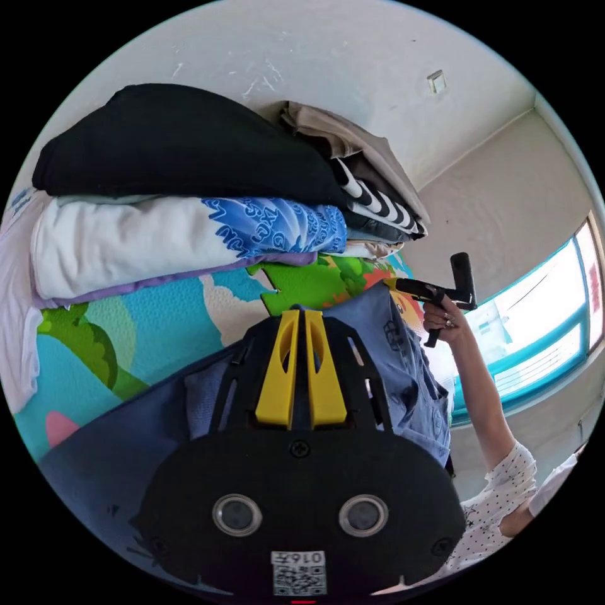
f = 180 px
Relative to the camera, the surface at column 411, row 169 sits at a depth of 949 millimetres.
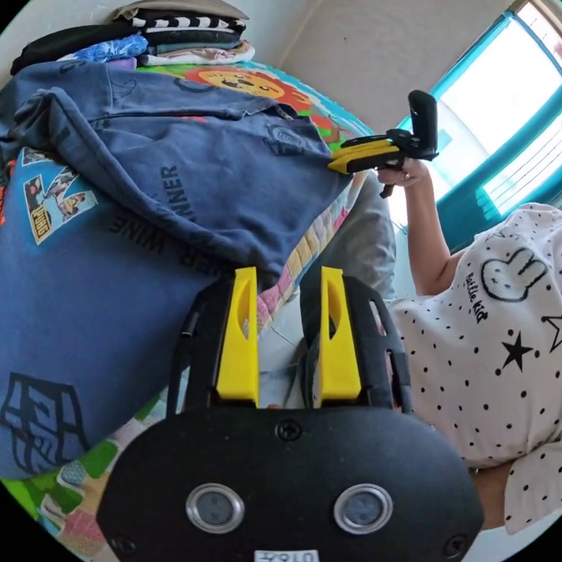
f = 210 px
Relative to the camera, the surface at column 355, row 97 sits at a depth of 1320 millimetres.
